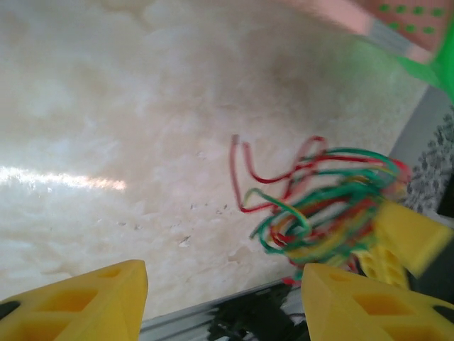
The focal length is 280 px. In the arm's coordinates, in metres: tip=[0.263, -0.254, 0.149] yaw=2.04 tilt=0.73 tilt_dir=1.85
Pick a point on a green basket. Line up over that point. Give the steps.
Green basket: at (437, 72)
Going straight down, the gripper lands at: (89, 141)
Gap right in the image ≈ 0.307 m
Gap up in the image ≈ 0.013 m
Image right, in the arm's axes = (cos(yaw), sin(yaw)) = (cos(2.04), sin(2.04)) = (-0.452, 0.892)
Image up, in the arm's axes = (-sin(yaw), cos(yaw)) = (-0.892, -0.452)
Move = gap right × image right + gap up × image up = 0.307 × (-0.452, 0.892) + 0.013 × (-0.892, -0.452) = (-0.150, 0.268) m
Goal = tip + move = (0.263, -0.254) + (-0.150, 0.268) = (0.113, 0.014) m
Length of the move = √((-0.150)² + 0.268²) = 0.307 m
Lined up before the move (within 0.02 m)? 0.307 ≥ 0.02, so no
